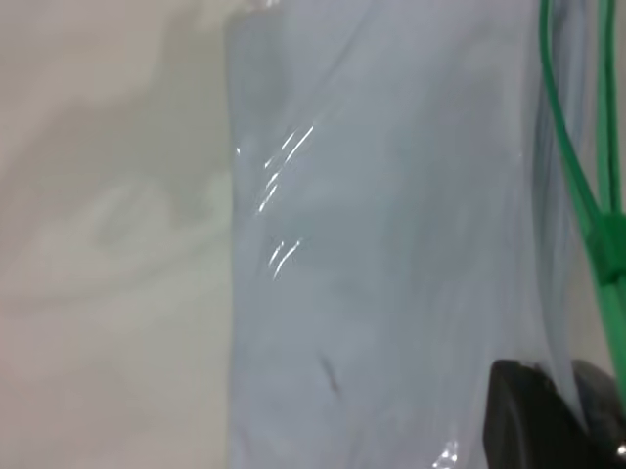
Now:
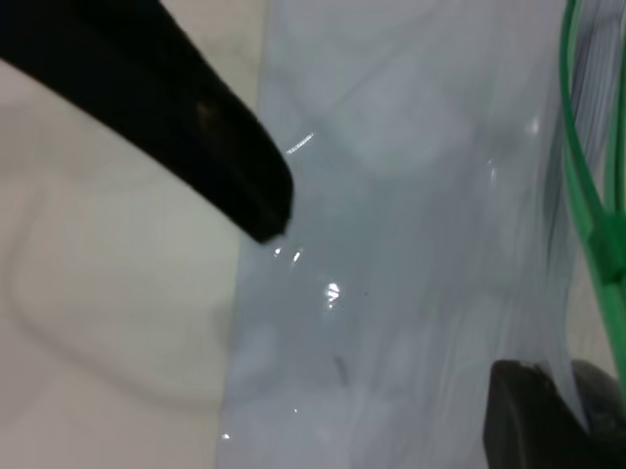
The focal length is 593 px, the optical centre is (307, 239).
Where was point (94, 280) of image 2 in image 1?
[60, 372]
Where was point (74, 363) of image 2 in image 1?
[64, 450]
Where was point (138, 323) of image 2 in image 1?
[103, 395]
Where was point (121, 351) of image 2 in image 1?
[97, 424]
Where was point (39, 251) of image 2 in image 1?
[12, 364]
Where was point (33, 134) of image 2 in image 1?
out of view
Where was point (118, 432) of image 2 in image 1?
out of view
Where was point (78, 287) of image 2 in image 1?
[50, 383]
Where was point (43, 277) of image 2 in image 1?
[21, 385]
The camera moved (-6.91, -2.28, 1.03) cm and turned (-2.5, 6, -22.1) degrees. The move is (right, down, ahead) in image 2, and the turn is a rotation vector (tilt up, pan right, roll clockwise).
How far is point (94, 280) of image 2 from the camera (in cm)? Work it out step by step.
Match in image 1: (60, 372)
Lens distortion: small
Corrected for the turn = (60, 372) rotated by (2.5, -6, 22.1) degrees = (-43, 233)
Shift in x = -43 - 94 = -137 px
Pixels from centre = -43 - 307 = -350 px
Depth = (focal length × move right - pixels from centre × move ahead) / shift = (593 × (-6.91) - (-350) × 1.03) / (-137) = (-4097.63 - (-360.5)) / (-137) = -3737.13 / (-137) = 27.3 cm
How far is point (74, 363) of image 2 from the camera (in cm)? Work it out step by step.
Match in image 1: (64, 450)
Lens distortion: small
Corrected for the turn = (64, 450) rotated by (2.5, -6, 22.1) degrees = (-68, 310)
Shift in x = -68 - 74 = -142 px
Pixels from centre = -68 - 307 = -375 px
Depth = (focal length × move right - pixels from centre × move ahead) / shift = (593 × (-6.91) - (-375) × 1.03) / (-142) = (-4097.63 - (-386.25)) / (-142) = -3711.38 / (-142) = 26.1 cm
